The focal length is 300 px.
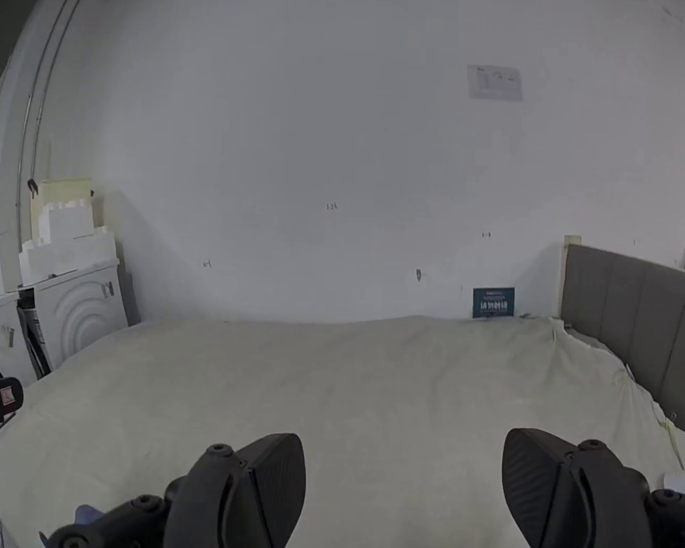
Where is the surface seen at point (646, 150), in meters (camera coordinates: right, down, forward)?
(1.332, -0.636, 0.799)

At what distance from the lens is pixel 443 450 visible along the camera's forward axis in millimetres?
445

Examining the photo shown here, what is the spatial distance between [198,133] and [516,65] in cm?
144.7

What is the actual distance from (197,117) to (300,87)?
550 mm

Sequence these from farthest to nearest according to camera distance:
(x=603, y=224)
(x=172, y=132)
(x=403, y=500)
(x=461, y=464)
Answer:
(x=172, y=132) → (x=603, y=224) → (x=461, y=464) → (x=403, y=500)

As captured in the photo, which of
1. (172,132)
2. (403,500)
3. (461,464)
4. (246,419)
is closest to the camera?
(403,500)

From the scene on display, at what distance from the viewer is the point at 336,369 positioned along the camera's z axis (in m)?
0.798

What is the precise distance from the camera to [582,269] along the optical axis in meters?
0.783

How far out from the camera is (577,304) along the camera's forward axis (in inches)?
31.77

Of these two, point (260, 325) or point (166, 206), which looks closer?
point (260, 325)

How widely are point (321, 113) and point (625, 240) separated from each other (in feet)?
4.740

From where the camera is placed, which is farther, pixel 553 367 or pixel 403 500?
pixel 553 367

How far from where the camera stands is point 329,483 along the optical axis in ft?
1.353

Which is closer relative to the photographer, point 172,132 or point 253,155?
point 253,155

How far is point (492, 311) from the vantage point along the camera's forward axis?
1118mm

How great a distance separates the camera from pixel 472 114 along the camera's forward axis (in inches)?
39.56

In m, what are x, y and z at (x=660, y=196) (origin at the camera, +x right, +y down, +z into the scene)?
(1.442, -0.426, 0.814)

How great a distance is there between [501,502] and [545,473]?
401 mm

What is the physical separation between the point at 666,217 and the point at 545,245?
2.436 feet

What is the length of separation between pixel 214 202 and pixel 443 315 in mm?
1149

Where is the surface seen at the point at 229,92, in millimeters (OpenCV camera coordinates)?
(-570, -846, 1214)

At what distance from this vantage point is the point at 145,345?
1.055 meters

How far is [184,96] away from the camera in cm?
127.2
